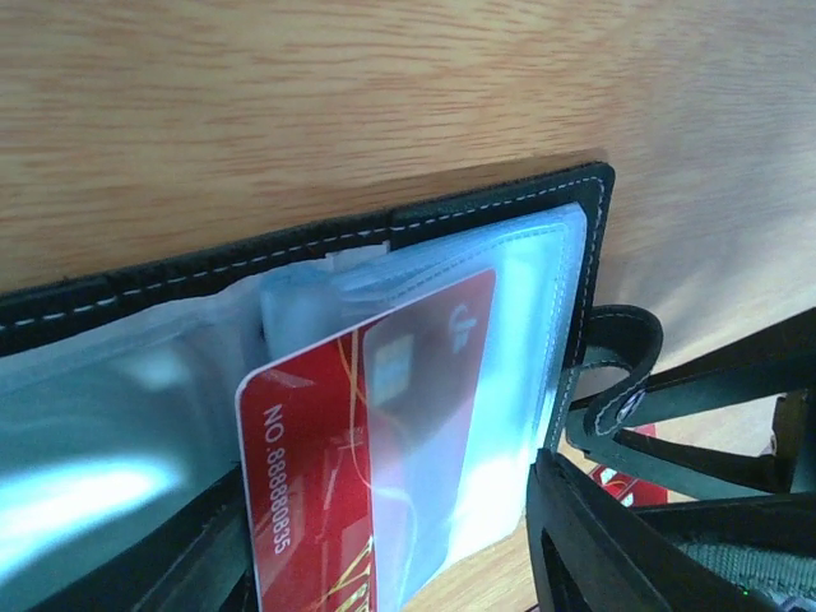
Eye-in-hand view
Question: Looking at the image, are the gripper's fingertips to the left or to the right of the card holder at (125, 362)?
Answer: Right.

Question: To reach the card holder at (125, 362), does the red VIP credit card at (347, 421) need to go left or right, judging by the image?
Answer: Left.

